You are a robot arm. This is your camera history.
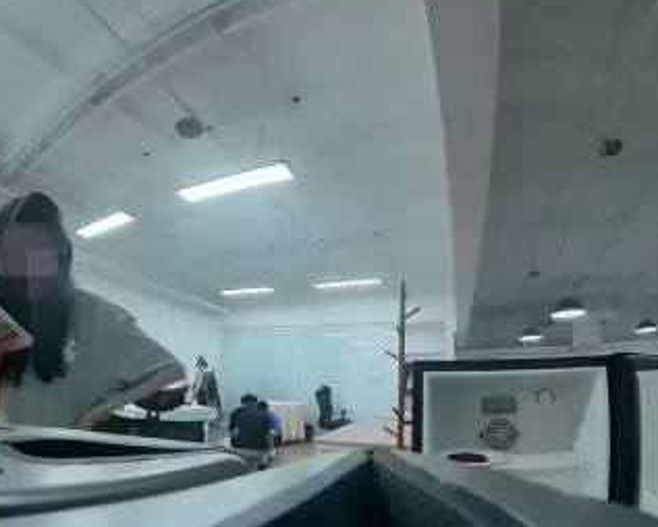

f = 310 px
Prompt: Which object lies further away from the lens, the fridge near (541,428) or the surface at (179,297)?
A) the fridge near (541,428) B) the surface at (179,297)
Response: B

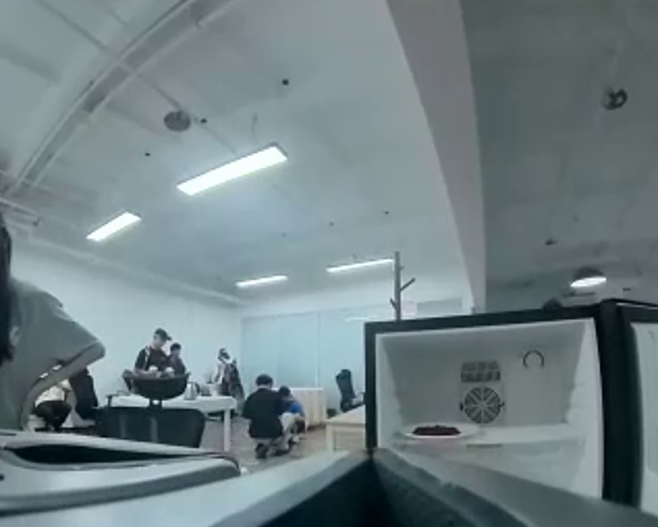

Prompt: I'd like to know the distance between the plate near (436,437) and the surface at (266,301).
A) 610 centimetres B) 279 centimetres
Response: A

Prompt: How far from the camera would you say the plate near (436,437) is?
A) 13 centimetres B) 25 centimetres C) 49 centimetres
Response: C

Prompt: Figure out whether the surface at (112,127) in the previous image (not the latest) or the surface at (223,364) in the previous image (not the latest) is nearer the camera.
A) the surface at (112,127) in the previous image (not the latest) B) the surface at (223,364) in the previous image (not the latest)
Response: A

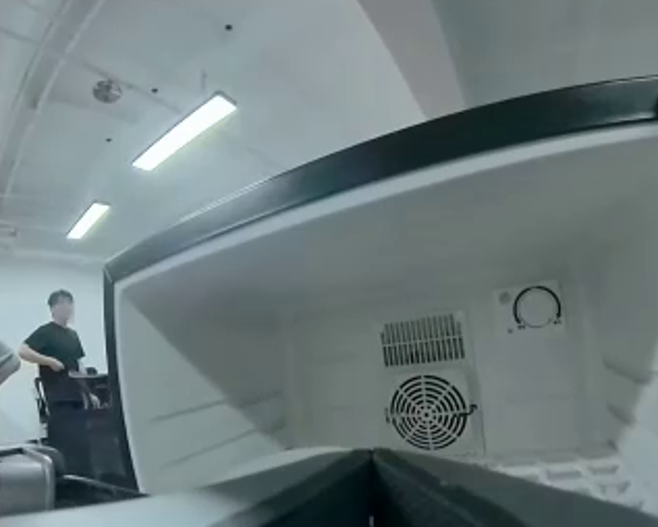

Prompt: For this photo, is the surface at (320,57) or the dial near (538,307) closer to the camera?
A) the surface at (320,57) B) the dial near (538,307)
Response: B

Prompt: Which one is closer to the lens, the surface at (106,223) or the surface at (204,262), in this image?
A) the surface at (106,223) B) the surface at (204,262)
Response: B

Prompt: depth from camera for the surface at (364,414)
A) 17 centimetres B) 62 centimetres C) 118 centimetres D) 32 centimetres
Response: D

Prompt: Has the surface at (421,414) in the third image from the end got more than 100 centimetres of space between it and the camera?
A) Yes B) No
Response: B

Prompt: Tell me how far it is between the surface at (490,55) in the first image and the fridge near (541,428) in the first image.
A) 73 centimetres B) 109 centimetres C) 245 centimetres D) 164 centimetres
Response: B

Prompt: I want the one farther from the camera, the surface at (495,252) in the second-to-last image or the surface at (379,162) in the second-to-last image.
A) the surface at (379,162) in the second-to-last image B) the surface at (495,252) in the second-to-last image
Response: B

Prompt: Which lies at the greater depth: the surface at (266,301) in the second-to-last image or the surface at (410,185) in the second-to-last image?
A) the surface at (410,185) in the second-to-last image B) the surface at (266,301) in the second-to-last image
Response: B

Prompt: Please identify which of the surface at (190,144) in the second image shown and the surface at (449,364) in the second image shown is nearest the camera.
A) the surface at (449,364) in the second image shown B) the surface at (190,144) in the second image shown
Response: A

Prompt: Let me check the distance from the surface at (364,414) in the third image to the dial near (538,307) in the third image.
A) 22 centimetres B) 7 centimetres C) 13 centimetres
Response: A

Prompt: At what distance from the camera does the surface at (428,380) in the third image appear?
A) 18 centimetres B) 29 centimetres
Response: B

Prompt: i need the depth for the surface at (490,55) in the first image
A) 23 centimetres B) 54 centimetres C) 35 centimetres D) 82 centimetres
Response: D

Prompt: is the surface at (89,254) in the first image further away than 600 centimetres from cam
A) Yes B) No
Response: B

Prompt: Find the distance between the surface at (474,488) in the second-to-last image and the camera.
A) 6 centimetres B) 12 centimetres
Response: A

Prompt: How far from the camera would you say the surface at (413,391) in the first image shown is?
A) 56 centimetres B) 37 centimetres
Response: A

